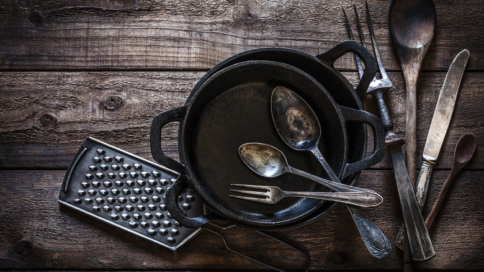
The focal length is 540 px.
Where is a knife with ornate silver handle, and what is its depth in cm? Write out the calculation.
Pixel: (438, 129)
Opposite edges: (401, 246), (464, 49)
Size in the image = sqrt((464 - 401)^2 + (246 - 49)^2) = 207 px
Actual size ≈ 22.6 cm
Distance from the camera = focal length * actual size / size in the image = 540 * 22.6 / 207 = 59.0 cm
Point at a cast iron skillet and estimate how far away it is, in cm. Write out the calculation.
Pixel: (248, 122)
Opposite edges: (159, 161), (375, 117)
Size in the image = sqrt((375 - 159)^2 + (161 - 117)^2) = 220 px
Actual size ≈ 22.8 cm
Distance from the camera = focal length * actual size / size in the image = 540 * 22.8 / 220 = 56.0 cm
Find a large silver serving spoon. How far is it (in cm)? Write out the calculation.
Pixel: (308, 139)
Opposite edges: (274, 88), (386, 256)
Size in the image = sqrt((386 - 274)^2 + (256 - 88)^2) = 202 px
Actual size ≈ 20.7 cm
Distance from the camera = focal length * actual size / size in the image = 540 * 20.7 / 202 = 55.3 cm
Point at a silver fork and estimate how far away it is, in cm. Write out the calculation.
Pixel: (329, 196)
Opposite edges: (231, 190), (382, 200)
Size in the image = sqrt((382 - 231)^2 + (200 - 190)^2) = 151 px
Actual size ≈ 14.3 cm
Distance from the camera = focal length * actual size / size in the image = 540 * 14.3 / 151 = 51.1 cm
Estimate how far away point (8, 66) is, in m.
0.598
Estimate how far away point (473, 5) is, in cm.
60.7
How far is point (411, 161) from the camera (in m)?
0.568
